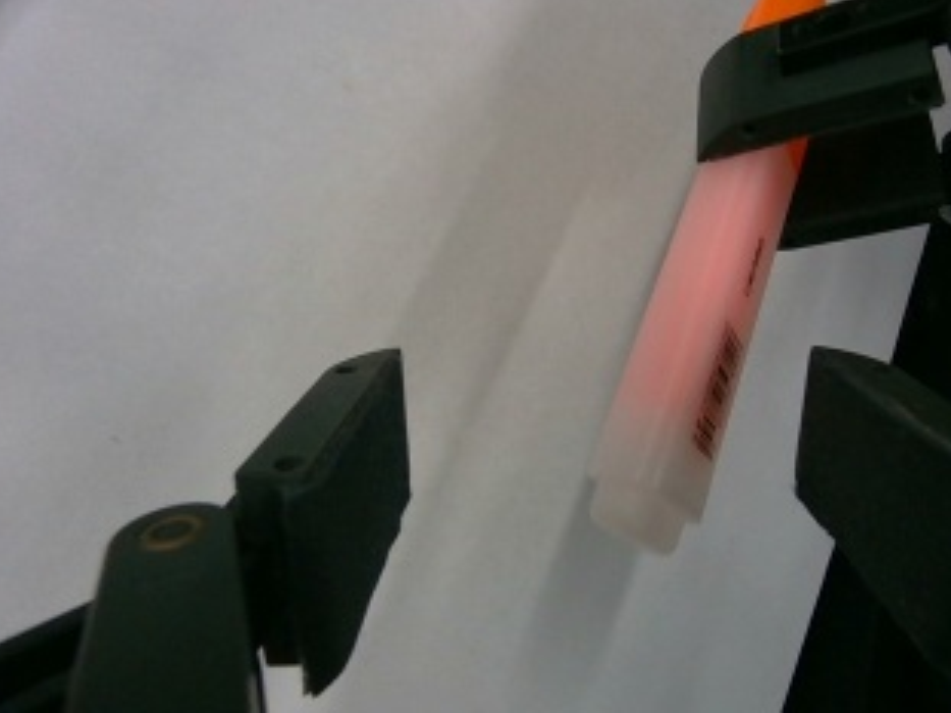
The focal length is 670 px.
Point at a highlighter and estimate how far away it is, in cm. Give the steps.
Position in the image: (674, 399)
Opposite edges: (633, 538), (740, 155)
Apparent size = √((740 - 633)² + (538 - 155)²) = 398 px
Physical size ≈ 7.0 cm
Distance = focal length · physical size / apparent size = 670 · 7.0 / 398 = 11.8 cm
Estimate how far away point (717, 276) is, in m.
0.113
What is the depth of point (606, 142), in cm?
20.0
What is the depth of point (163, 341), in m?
0.159
